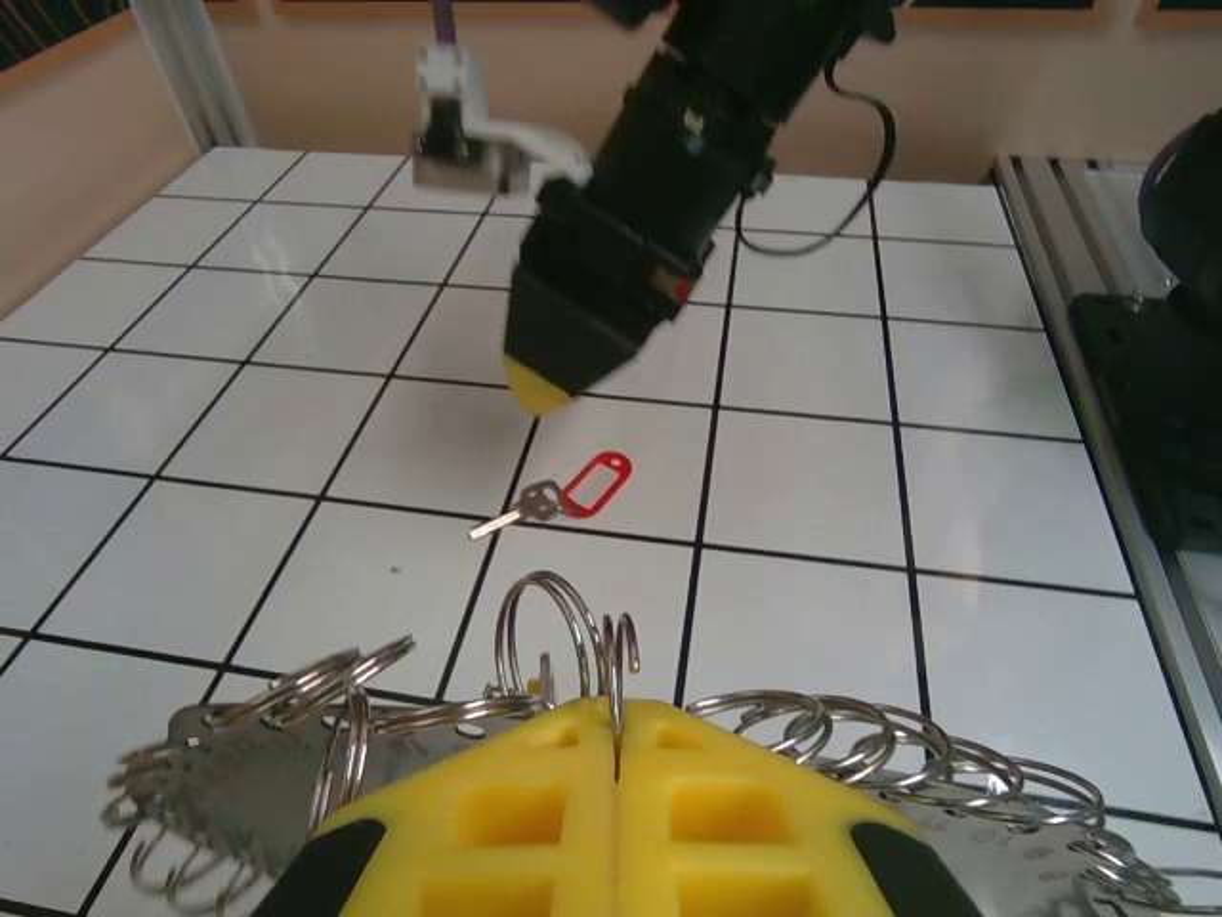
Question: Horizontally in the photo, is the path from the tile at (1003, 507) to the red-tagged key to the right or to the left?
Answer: Left.

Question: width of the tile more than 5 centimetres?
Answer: Yes.

